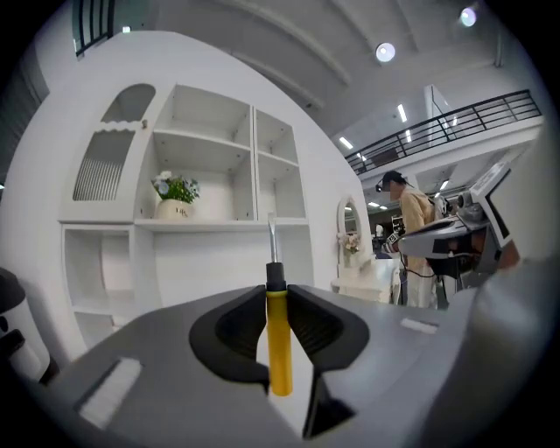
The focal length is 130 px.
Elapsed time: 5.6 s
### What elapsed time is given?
5.6 s

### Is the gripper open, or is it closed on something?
Closed on an object

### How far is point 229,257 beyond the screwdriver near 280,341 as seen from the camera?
around 55 centimeters

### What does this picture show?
A gripper holds a yellow and black screwdriver upright in front of a white shelving unit with a potted plant, while a person in a cap stands by equipment on the right.

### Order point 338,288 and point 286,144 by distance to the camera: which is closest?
point 286,144

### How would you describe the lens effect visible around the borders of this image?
It looks like a fisheye view, with curved distortion and dark corners.

